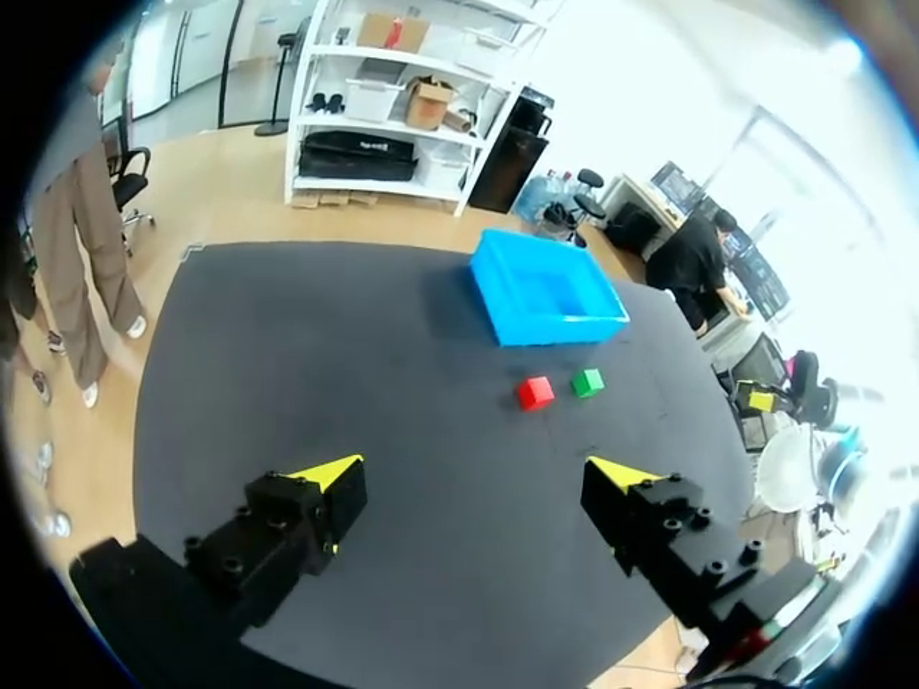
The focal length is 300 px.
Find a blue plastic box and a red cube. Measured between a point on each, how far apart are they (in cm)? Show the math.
Blue plastic box: at (547, 293), depth ≈ 50.3 cm
Red cube: at (534, 394), depth ≈ 34.3 cm
Gap in the image plane ≈ 15.9 cm
Depth gap = 50.3 - 34.3 = 16.0 cm
Distance = √(gap in the image plane² + depth gap²) = √(15.9² + 16.0²) = 22.6 cm
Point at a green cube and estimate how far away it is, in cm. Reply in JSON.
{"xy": [589, 381], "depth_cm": 39.2}
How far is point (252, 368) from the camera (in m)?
0.25
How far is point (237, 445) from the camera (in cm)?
20.6
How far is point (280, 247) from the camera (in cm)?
34.7
